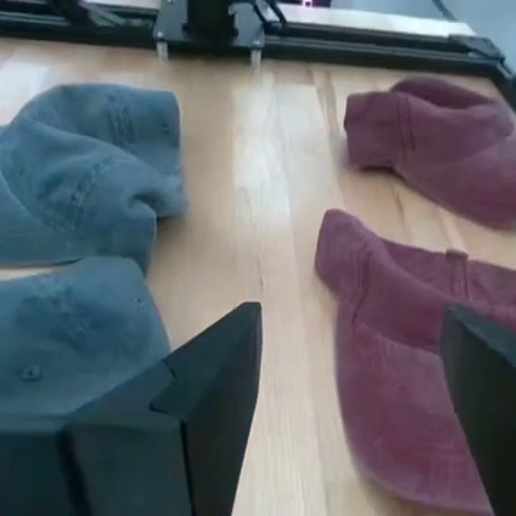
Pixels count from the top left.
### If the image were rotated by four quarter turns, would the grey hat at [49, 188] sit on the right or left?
left

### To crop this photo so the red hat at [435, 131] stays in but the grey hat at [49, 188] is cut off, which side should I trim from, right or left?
left

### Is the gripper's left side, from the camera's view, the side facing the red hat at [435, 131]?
no

